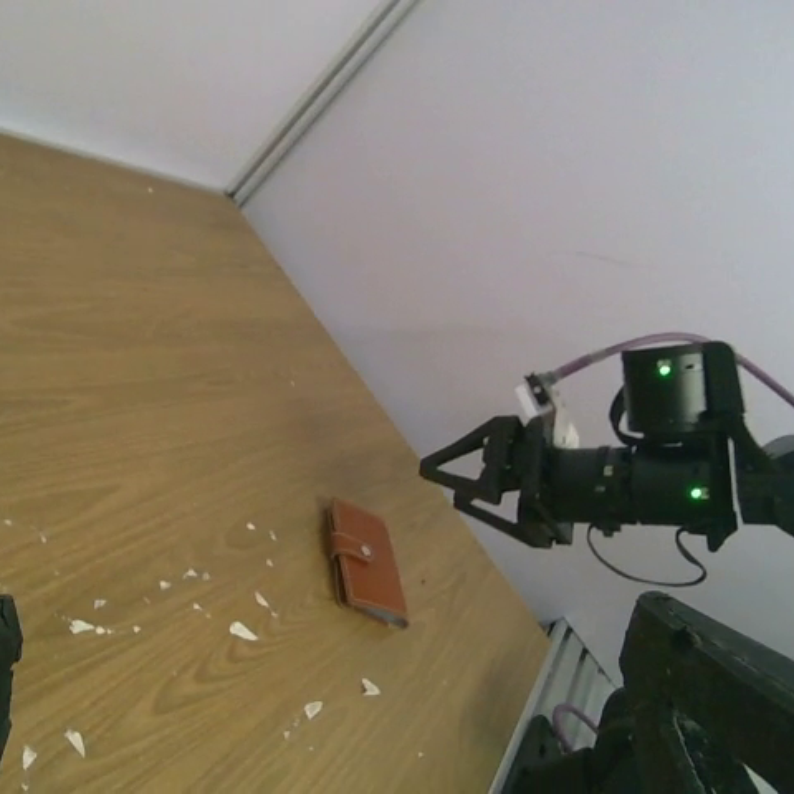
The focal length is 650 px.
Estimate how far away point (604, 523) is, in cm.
46.0
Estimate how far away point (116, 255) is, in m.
0.605
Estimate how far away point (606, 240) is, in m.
0.719
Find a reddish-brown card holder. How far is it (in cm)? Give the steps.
Location: (359, 545)
Edge pixels: (351, 505), (375, 618)
Span in the image = sqrt((375 - 351)^2 + (618 - 505)^2) = 116 px
Real span ≈ 10.1 cm
Distance from the camera = focal length * real span / span in the image = 650 * 10.1 / 116 = 56.6 cm
